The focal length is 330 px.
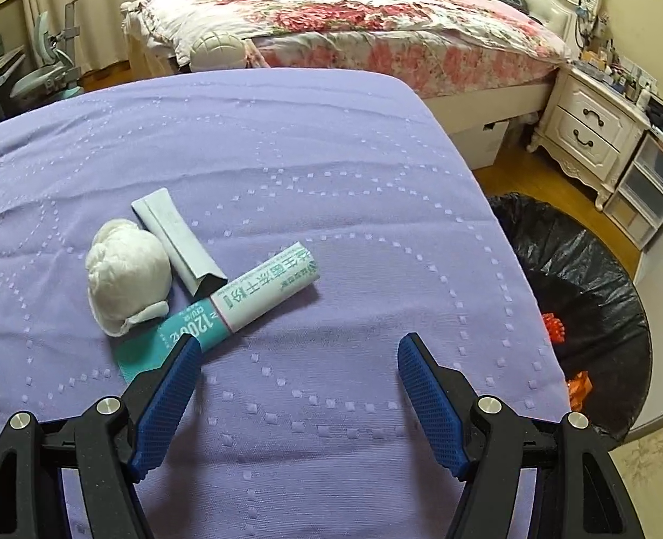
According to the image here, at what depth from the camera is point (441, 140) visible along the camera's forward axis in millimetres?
235

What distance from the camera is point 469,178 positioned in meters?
0.207

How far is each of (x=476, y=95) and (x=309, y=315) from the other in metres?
1.114

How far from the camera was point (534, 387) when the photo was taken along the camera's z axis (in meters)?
0.122

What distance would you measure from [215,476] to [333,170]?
0.173 meters

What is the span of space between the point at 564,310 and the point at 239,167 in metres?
0.362

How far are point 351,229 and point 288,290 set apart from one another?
53 mm

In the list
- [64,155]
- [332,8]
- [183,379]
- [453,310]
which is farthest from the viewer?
[332,8]

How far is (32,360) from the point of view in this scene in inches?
4.17

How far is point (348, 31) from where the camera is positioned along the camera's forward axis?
1.793 feet

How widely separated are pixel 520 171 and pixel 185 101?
1.559 metres

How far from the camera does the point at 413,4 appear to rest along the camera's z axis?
2.287 ft

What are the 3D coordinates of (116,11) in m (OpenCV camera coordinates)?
(-1.587, -1.969, 1.536)

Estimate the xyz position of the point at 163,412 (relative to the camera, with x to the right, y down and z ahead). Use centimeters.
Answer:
(-4.3, 3.8, 7.3)

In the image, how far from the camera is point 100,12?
146.0 cm

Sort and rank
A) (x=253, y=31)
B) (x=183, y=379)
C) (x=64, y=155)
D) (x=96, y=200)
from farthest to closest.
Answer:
(x=253, y=31), (x=64, y=155), (x=96, y=200), (x=183, y=379)

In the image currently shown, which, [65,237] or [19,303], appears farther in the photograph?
[65,237]

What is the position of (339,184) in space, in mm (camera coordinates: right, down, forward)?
(5, -49, 190)

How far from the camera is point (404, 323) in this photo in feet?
0.456

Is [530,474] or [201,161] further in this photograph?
[201,161]

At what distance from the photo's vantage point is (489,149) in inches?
49.39
